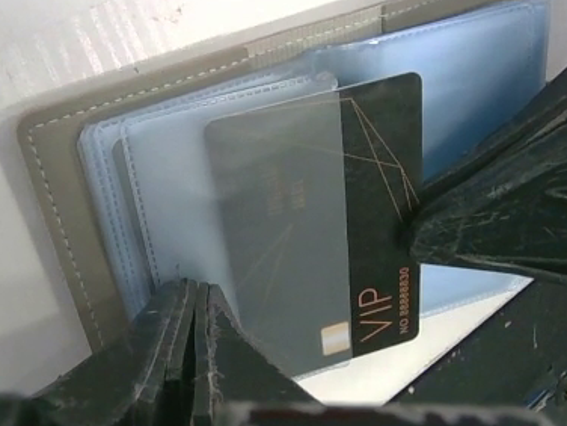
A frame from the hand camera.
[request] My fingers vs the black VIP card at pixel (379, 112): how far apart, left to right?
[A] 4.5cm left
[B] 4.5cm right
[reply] B
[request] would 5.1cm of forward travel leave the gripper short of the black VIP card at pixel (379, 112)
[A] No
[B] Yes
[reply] A
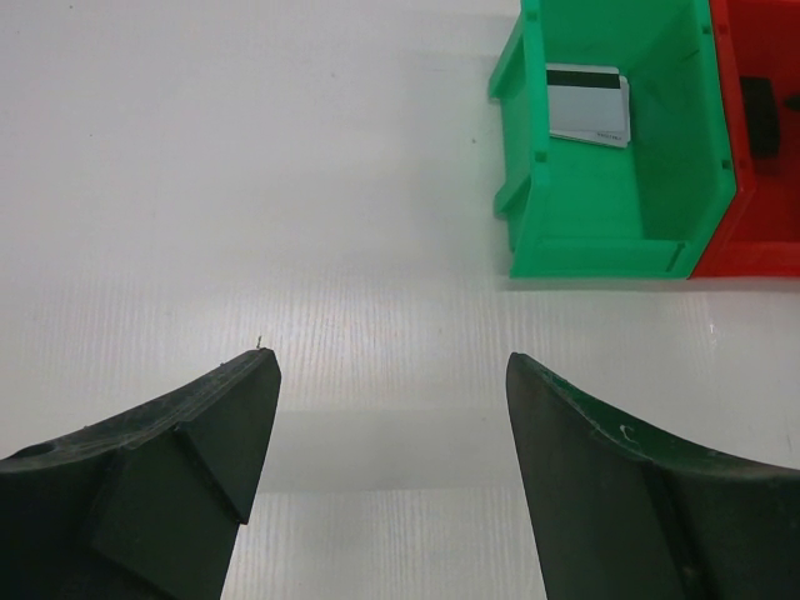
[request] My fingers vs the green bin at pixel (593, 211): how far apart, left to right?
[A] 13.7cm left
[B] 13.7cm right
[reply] B
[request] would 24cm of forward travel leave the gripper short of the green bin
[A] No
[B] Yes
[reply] A
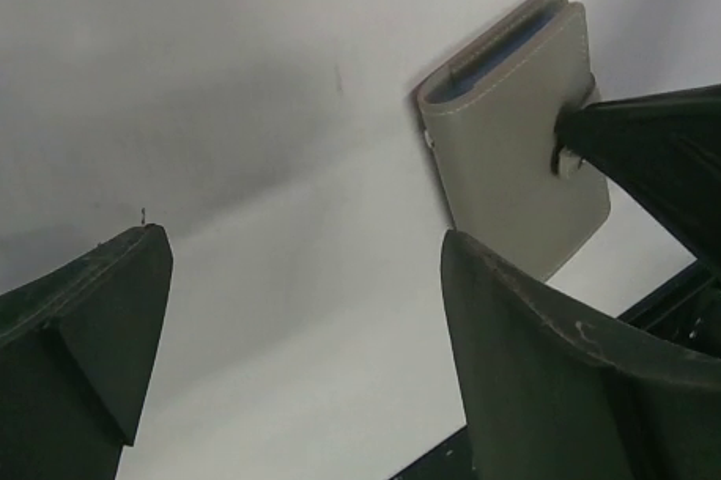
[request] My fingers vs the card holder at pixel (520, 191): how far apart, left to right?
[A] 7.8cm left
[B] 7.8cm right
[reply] B
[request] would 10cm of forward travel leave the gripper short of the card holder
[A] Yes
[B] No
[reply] B
